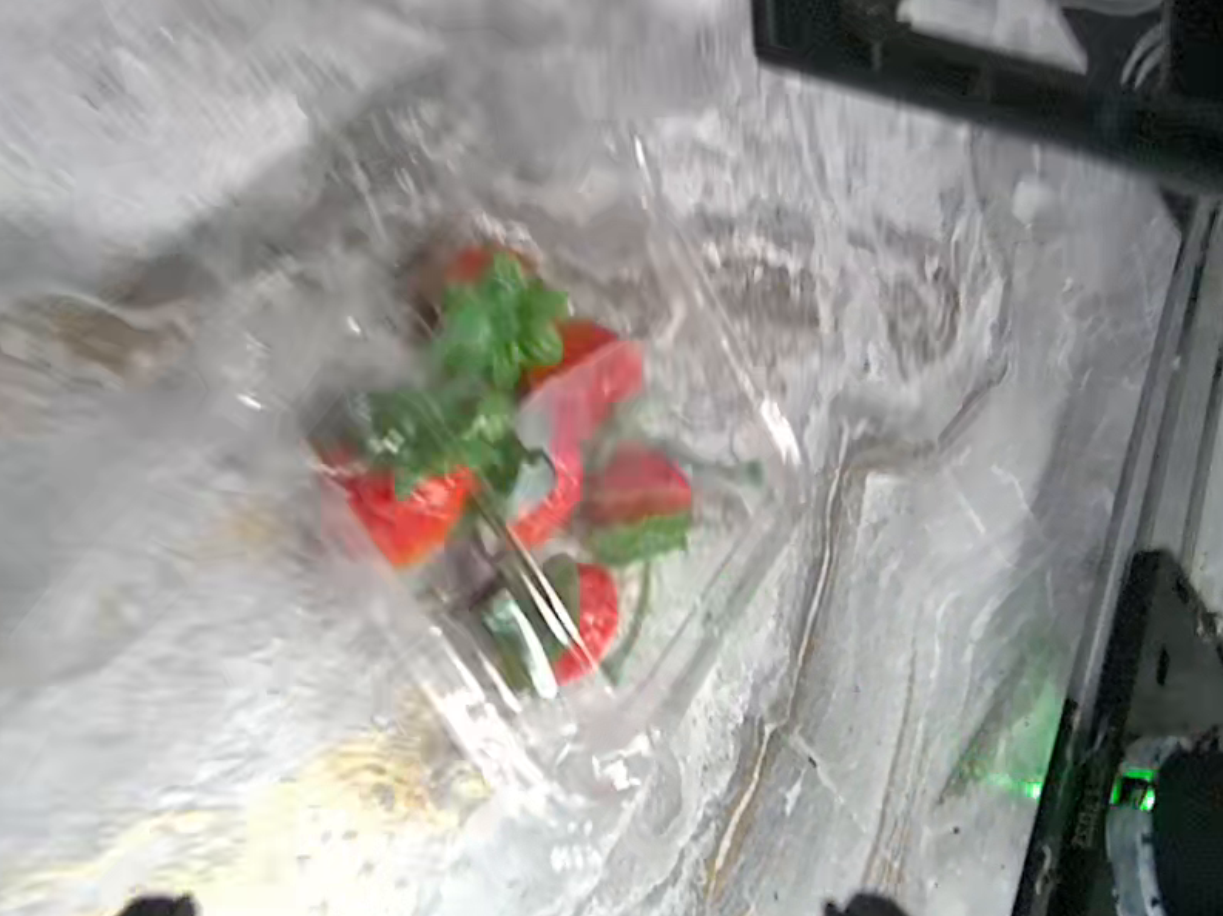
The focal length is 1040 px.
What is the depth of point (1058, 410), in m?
0.378
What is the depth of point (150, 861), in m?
0.165
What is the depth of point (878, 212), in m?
0.327
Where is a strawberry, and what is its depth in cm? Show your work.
Pixel: (640, 500)
Edge pixels: (636, 444), (636, 560)
Size in pixels = 560 − 444 = 116 px
Real size ≈ 2.6 cm
Distance from the camera = focal length × real size ÷ size in pixels = 1040 × 2.6 ÷ 116 = 23.3 cm
